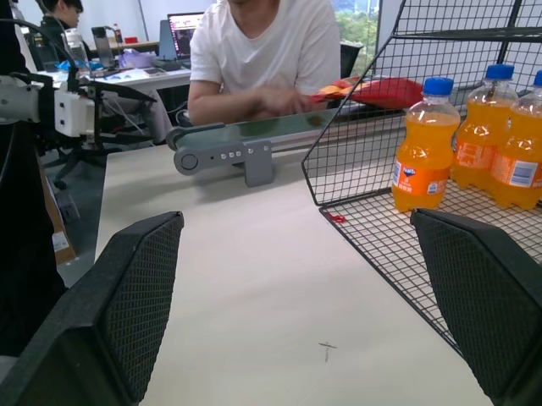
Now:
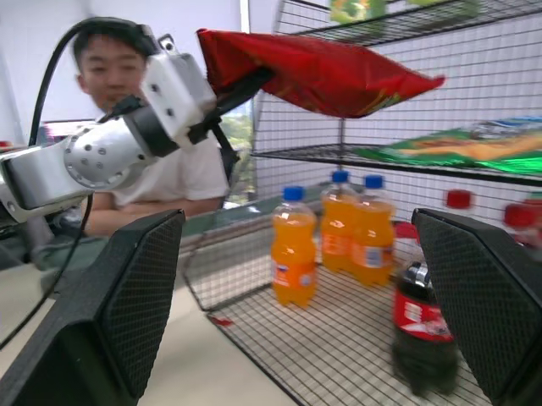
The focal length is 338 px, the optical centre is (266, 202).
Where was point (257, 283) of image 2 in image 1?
[375, 186]
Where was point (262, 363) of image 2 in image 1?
[374, 261]
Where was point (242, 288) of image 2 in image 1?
[358, 189]
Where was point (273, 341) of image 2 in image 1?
[386, 243]
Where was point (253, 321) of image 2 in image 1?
[367, 222]
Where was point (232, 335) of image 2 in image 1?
[345, 231]
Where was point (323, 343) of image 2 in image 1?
hidden
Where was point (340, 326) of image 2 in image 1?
hidden
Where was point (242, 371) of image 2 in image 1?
[353, 265]
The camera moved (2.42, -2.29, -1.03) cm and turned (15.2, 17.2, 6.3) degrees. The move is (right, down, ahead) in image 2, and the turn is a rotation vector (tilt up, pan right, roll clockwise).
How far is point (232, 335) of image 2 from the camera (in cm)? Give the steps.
In image 1: (345, 231)
Lens distortion: small
Corrected for the turn = (345, 231) rotated by (-15.2, -17.2, -6.3) degrees = (251, 320)
Shift in x = 251 - 232 = 19 px
Pixels from centre = 251 - 266 = -15 px
Depth = (focal length * move right - pixels from centre * move ahead) / shift = (338 * 2.42 - (-15) * (-1.03)) / 19 = (817.96 - 15.45) / 19 = 802.51 / 19 = 42.2 cm
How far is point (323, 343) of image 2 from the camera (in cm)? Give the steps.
In image 1: hidden, so can't triangulate
Estimated depth ≈ 39.2 cm
